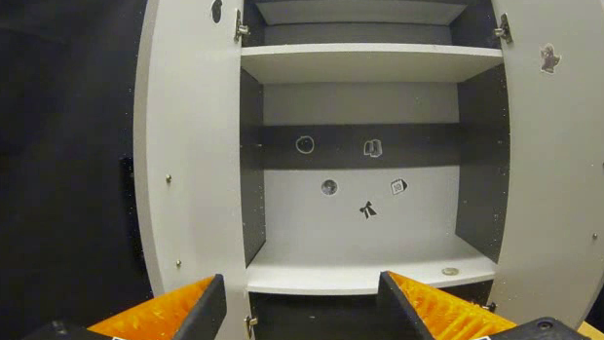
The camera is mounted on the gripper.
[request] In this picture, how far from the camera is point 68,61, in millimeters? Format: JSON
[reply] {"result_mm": 646}
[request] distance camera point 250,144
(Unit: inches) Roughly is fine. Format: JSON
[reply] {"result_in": 23}
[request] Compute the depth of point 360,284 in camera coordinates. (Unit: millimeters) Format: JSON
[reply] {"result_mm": 491}
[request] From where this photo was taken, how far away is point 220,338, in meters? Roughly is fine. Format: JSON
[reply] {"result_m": 0.35}
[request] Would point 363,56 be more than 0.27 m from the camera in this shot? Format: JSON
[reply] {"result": true}
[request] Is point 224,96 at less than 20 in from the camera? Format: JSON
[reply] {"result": true}
